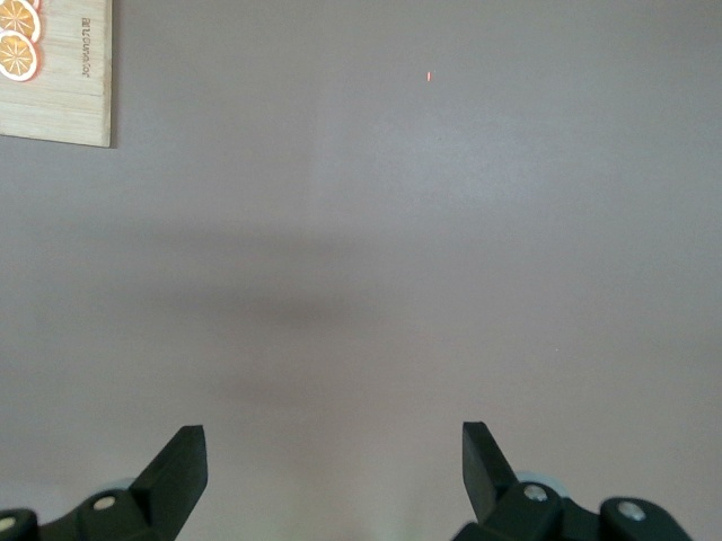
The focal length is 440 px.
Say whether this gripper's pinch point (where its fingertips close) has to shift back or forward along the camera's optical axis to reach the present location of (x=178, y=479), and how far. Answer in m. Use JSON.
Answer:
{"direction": "back", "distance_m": 0.037}

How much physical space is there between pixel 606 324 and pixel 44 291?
805 mm

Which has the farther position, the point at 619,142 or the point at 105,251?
the point at 105,251

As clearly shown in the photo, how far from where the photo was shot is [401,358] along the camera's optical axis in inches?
24.72

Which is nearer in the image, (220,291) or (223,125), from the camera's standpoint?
(223,125)

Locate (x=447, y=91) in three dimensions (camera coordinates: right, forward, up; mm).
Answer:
(108, 561, 233)

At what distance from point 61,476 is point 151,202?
0.464m

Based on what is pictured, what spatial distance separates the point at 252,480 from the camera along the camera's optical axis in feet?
2.201

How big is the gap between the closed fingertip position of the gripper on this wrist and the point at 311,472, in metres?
0.563

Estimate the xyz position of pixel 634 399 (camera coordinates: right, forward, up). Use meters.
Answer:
(0.392, 0.626, -0.185)

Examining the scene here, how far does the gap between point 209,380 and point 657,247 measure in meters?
0.658

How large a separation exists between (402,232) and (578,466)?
0.440 metres

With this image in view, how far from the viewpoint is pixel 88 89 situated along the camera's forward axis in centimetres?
56.5

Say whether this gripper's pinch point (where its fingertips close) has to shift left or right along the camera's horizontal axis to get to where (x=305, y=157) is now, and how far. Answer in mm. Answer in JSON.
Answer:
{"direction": "left", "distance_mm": 67}

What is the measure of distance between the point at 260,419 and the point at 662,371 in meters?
0.589

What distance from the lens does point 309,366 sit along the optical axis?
2.082 ft

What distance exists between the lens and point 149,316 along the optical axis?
629mm

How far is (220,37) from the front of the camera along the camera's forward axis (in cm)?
55.9

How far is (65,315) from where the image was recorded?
0.633 m

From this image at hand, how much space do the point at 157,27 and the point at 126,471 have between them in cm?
64.7

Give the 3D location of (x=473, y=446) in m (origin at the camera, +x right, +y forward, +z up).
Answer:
(0.036, 0.141, -0.057)

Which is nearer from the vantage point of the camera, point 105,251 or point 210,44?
point 210,44

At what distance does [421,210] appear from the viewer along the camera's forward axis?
0.590m

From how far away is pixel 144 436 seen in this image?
2.177ft

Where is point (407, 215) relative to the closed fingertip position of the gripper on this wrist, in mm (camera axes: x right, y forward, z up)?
(70, 428, 136)
